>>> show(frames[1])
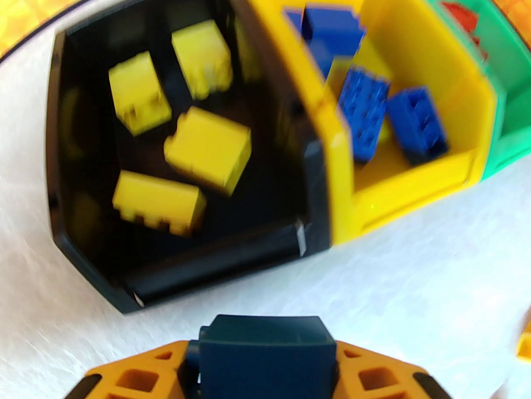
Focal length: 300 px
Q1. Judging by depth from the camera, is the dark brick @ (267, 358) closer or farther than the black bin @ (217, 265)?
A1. closer

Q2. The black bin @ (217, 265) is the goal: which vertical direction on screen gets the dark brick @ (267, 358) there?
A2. up

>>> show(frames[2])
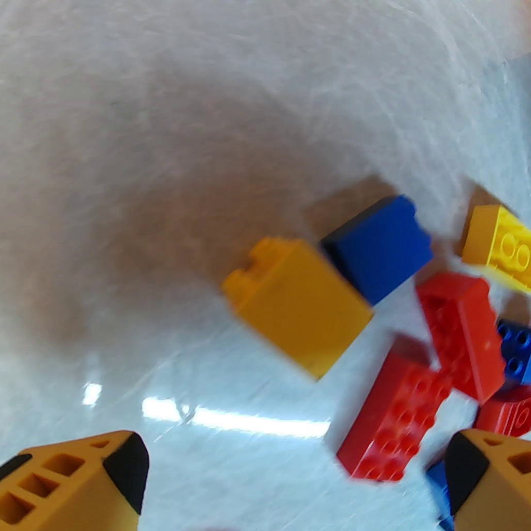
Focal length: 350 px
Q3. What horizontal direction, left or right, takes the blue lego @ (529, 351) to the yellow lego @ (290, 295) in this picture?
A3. left

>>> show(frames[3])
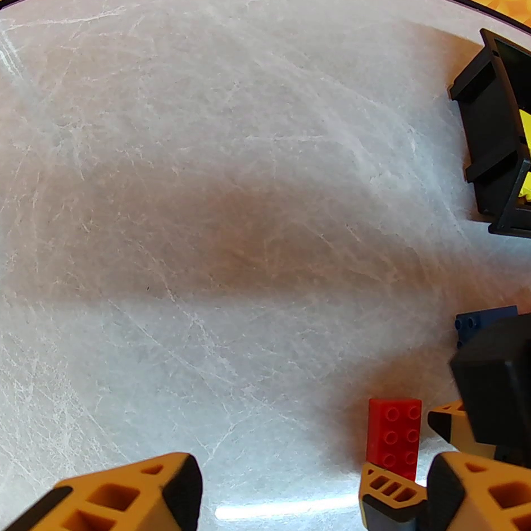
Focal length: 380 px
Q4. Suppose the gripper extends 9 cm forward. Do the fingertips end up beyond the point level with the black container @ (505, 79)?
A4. no

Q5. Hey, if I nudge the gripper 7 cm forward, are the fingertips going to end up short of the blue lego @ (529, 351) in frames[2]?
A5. no

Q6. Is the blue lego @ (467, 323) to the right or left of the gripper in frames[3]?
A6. right

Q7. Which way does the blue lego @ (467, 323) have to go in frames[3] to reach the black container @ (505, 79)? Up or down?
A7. up

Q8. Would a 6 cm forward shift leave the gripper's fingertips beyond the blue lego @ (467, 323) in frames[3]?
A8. no

